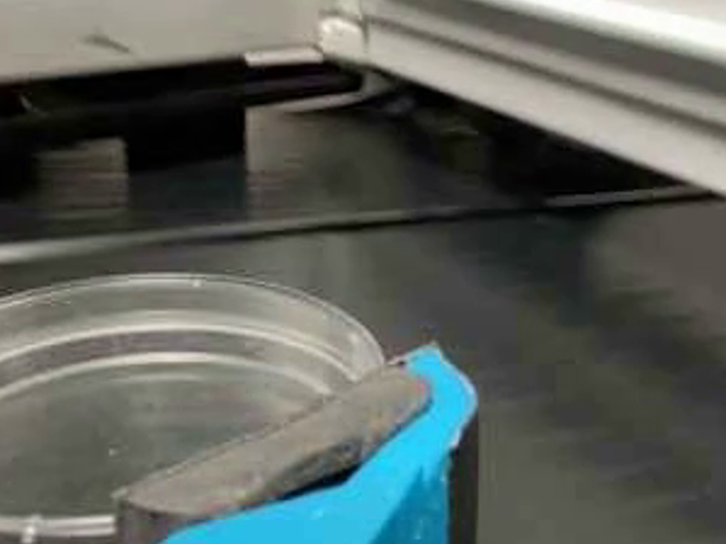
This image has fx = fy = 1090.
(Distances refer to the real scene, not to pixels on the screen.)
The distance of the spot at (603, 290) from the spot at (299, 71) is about 0.21 meters.
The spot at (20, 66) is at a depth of 0.41 meters.
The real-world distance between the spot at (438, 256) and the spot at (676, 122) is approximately 0.09 meters.
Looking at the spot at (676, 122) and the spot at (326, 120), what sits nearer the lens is the spot at (676, 122).
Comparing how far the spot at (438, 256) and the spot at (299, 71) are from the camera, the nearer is the spot at (438, 256).
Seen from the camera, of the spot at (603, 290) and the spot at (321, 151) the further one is the spot at (321, 151).
